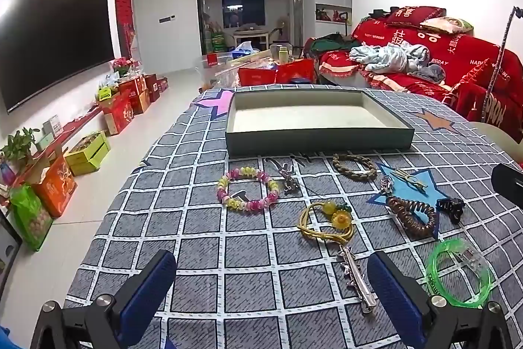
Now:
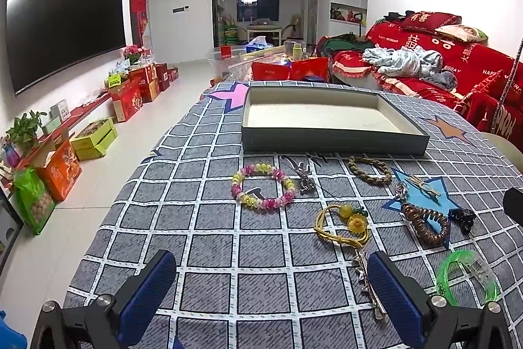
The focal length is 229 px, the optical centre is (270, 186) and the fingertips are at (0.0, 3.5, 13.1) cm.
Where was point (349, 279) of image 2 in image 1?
[335, 275]
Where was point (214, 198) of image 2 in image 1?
[200, 203]
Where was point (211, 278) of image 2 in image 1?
[199, 279]
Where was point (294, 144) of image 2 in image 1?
[278, 146]
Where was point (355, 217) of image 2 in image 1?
[338, 213]
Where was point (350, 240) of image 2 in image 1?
[334, 236]
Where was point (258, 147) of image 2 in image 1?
[243, 151]
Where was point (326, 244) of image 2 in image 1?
[310, 241]
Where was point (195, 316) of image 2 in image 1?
[184, 316]
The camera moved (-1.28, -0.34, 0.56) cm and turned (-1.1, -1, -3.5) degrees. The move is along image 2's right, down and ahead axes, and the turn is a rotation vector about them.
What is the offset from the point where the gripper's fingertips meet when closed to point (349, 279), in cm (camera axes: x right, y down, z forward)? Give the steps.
Match in image 1: (335, 275)
Lens distortion: too large to triangulate
Estimated depth ≈ 16.3 cm
Right of the camera ≈ 6.3 cm
Down from the camera ≈ 7.4 cm
From the fingertips = (right, down, depth) - fingertips = (6.3, 7.4, 16.3) - (0.0, 3.5, 13.1) = (6.3, 3.9, 3.2) cm
Is that point where the fingertips would close? no
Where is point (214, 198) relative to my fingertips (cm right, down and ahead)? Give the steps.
Match in image 1: (200, 203)
Lens distortion: too large to triangulate
Estimated depth ≈ 23.7 cm
Right of the camera ≈ -6.0 cm
Down from the camera ≈ 1.2 cm
From the fingertips = (right, down, depth) - fingertips = (-6.0, 1.2, 23.7) - (0.0, 3.5, 13.1) = (-6.0, -2.3, 10.6) cm
Is that point where the fingertips would close? no
